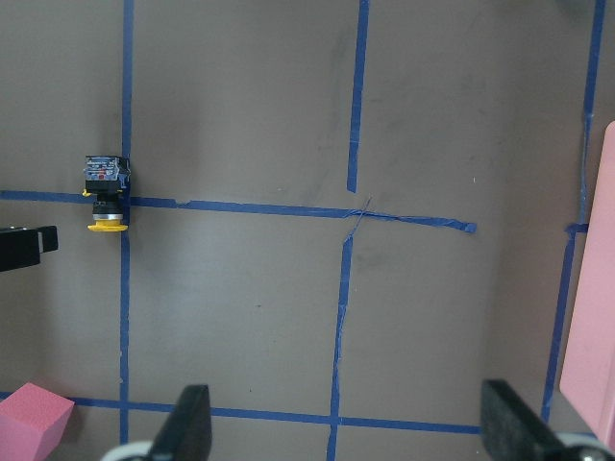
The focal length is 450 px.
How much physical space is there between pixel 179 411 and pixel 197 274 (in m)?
0.376

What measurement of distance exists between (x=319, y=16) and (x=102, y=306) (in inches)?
15.42

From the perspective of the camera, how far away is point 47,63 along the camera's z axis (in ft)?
1.540

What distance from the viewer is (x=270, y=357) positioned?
0.500m

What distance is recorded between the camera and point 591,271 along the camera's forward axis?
45.7cm

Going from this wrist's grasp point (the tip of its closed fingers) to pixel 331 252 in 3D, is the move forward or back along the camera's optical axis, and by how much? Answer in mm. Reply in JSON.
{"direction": "forward", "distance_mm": 323}

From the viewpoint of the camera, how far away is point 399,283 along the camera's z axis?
0.485 m

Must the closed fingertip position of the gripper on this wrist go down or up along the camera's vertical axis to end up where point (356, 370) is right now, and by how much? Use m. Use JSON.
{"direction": "down", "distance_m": 0.097}

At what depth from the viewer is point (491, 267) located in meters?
0.480

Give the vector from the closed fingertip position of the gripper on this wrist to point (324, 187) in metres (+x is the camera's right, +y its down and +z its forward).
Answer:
(0.004, -0.105, 0.315)

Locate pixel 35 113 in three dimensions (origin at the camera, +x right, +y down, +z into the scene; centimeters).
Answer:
(-29.4, -12.7, 47.7)

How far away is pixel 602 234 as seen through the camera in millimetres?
445

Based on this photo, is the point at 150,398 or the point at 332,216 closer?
the point at 332,216

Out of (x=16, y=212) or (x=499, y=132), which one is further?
(x=16, y=212)

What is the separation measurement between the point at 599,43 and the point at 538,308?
0.918ft

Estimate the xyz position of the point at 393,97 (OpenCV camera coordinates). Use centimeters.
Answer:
(8.8, -13.9, 46.1)

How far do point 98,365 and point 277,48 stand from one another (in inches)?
15.88

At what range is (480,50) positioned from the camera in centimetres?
45.2

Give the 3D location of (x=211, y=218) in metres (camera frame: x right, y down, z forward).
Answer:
(-0.105, -0.015, 0.484)

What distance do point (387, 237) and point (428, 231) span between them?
43 millimetres

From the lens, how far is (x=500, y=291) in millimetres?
483

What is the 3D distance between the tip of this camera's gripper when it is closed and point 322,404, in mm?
371

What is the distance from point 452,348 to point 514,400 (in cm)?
38.5

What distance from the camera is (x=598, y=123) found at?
0.457 m

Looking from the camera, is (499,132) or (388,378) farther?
(388,378)
